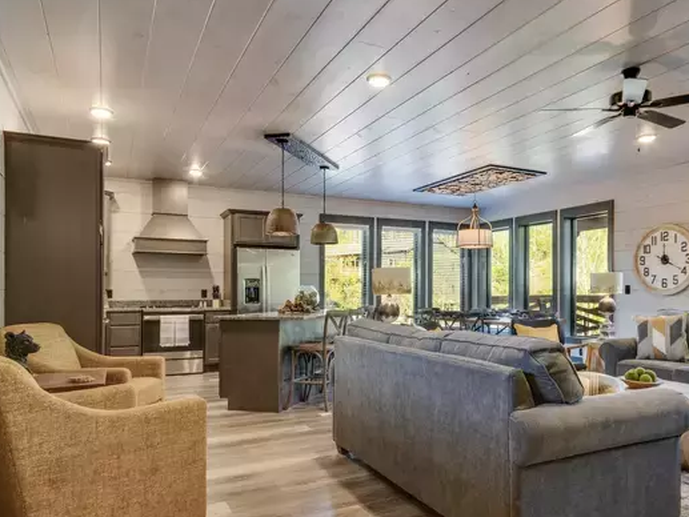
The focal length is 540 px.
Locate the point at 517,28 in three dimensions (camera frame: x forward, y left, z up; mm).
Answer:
(2853, -933, 1229)

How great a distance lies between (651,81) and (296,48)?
93.0 inches

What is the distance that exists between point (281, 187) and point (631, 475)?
609cm

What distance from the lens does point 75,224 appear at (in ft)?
13.3

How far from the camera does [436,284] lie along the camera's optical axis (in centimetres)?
916

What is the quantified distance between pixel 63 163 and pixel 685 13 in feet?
13.1

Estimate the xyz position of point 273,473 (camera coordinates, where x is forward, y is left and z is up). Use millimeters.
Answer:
(3356, 429, -1338)

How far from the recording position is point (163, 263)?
753 centimetres

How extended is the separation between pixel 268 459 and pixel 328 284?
16.4 ft

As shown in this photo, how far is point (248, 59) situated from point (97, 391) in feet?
6.78

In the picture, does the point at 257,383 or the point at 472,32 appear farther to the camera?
the point at 257,383

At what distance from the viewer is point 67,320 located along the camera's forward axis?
13.3ft

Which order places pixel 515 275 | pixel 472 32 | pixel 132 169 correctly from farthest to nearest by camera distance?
pixel 515 275 → pixel 132 169 → pixel 472 32

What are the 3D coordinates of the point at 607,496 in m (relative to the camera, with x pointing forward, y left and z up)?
(2.16, -1.11, -1.01)

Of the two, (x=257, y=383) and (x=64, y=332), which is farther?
(x=257, y=383)

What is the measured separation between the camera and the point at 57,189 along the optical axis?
404cm

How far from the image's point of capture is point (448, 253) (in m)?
9.30

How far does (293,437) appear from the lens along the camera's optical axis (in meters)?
4.17

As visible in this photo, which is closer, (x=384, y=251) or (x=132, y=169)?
(x=132, y=169)

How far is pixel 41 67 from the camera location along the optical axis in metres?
3.68

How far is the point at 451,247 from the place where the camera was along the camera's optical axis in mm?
9310

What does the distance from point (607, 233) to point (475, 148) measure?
8.72 feet

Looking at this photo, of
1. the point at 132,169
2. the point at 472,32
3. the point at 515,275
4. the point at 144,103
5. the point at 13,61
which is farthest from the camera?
the point at 515,275
